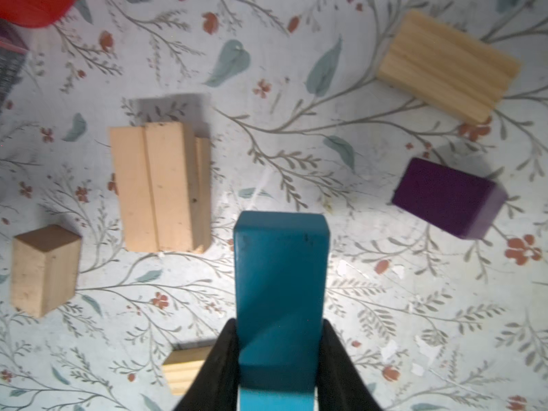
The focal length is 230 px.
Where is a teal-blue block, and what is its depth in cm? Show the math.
Position in the image: (281, 241)
Edge pixels: (236, 311), (322, 311)
Apparent size = 322 − 236 = 86 px
Physical size ≈ 2.8 cm
Distance from the camera = focal length × physical size ÷ apparent size = 230 × 2.8 ÷ 86 = 7.5 cm
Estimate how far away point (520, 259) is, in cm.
13.9
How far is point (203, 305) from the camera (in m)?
0.189
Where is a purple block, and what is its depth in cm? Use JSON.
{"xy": [449, 197], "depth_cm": 12.0}
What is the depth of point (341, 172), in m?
0.148
